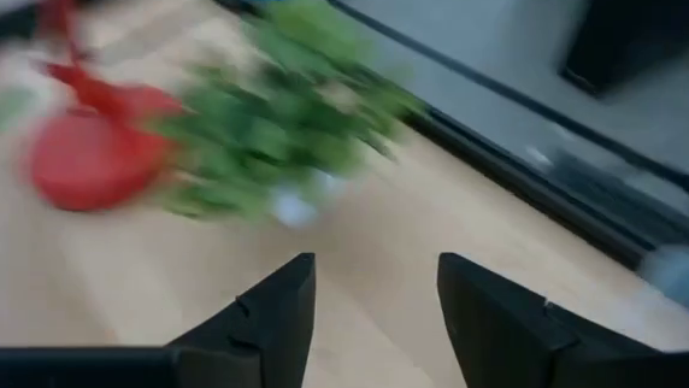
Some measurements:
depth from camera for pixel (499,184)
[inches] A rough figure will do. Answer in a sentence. The camera is separated from pixel (499,184) by 13 in.
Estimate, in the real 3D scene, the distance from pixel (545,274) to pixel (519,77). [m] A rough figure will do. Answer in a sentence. Measured in 3D, the distance from pixel (545,274) to pixel (519,77) is 1.64 m.
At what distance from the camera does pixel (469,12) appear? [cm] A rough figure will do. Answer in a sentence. Seen from the camera, pixel (469,12) lies at a depth of 201 cm.
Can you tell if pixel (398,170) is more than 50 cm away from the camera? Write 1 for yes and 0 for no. 0
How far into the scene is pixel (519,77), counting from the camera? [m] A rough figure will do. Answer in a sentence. The depth of pixel (519,77) is 1.69 m.
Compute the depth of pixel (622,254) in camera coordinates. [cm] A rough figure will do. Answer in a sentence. The range from the camera to pixel (622,254) is 28 cm.
